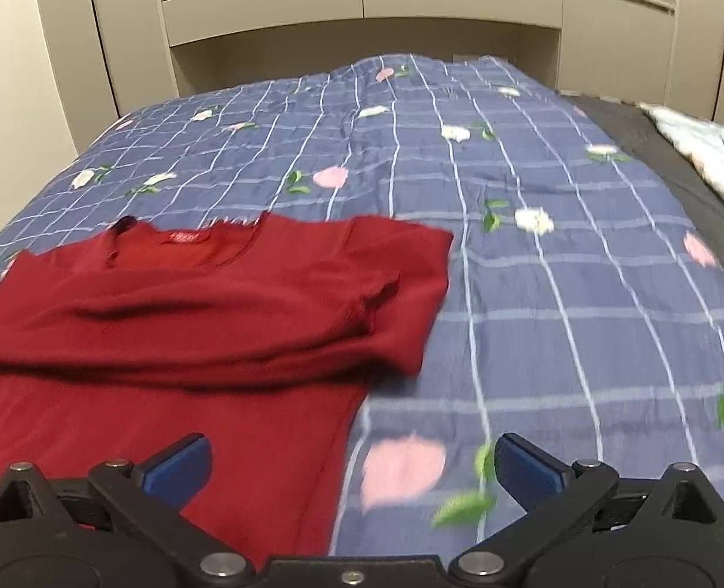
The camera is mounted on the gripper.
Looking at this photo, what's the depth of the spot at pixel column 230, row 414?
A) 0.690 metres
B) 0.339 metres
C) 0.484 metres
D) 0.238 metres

D)

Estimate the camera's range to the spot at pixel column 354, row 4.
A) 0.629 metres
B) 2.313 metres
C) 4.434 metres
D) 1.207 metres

D)

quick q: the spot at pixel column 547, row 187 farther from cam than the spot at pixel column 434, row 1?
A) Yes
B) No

B)

